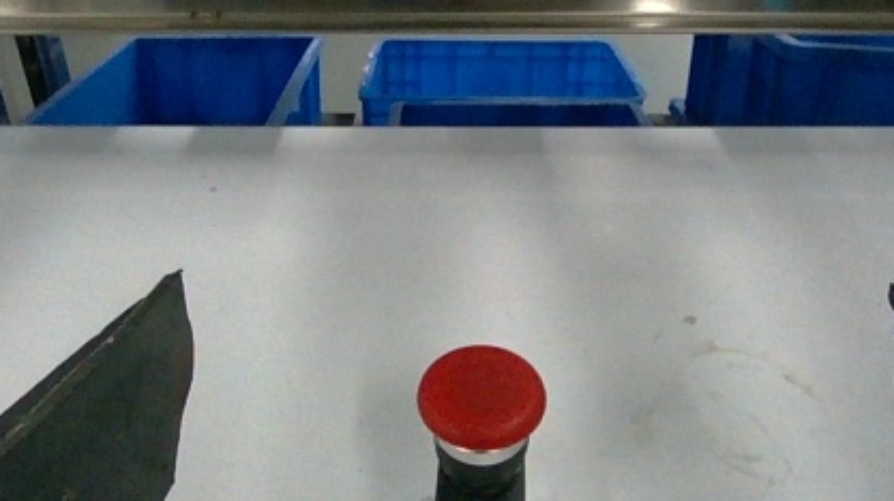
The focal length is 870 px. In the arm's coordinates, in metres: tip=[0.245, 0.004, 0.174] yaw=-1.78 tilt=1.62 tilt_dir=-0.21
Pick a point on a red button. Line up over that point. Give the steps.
Red button: at (481, 397)
Going straight down, the gripper lands: below the picture
Offset right in the picture ~ -0.001 m
Offset up in the picture ~ 0.113 m
Picture right, in the arm's axes = (cos(yaw), sin(yaw)) = (cos(-1.78), sin(-1.78)) = (-0.208, -0.978)
Picture up, in the arm's axes = (-sin(yaw), cos(yaw)) = (0.978, -0.208)
Move = offset right * picture right + offset up * picture up = -0.001 * (-0.208, -0.978) + 0.113 * (0.978, -0.208) = (0.111, -0.023) m
Target = tip + move = (0.245, 0.004) + (0.111, -0.023) = (0.356, -0.019) m
Distance to move = sqrt(0.111**2 + (-0.023)**2) = 0.113 m
Lined up already (within 0.02 m)? 0.113 >= 0.02, so no
